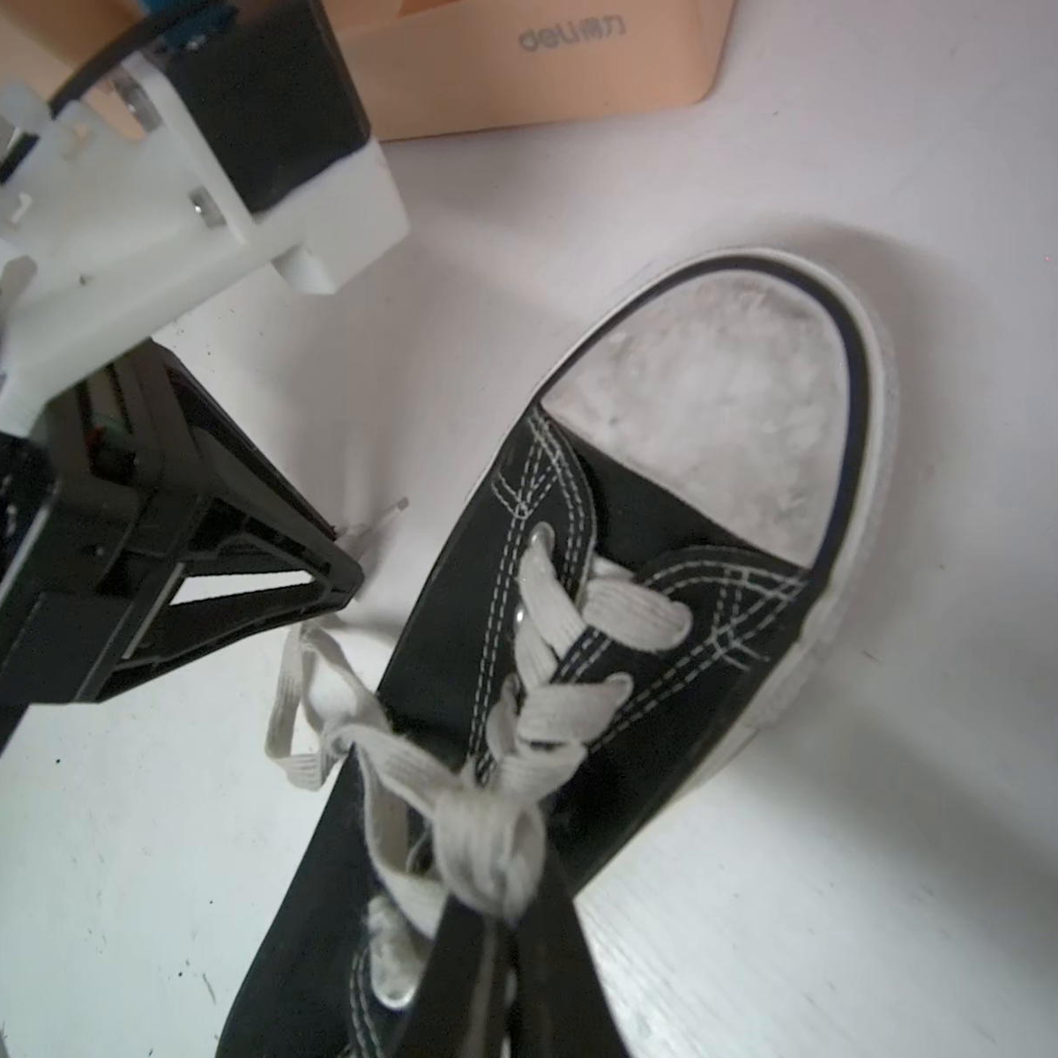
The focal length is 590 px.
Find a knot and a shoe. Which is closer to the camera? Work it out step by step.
Knot: pixel (487, 828), depth: about 8.1 cm
Shoe: pixel (628, 611), depth: about 11.3 cm
Compare the depths: 8.1 < 11.3
Closer to the camera: knot
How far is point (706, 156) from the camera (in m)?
0.16
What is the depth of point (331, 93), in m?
0.12
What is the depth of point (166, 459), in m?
0.12
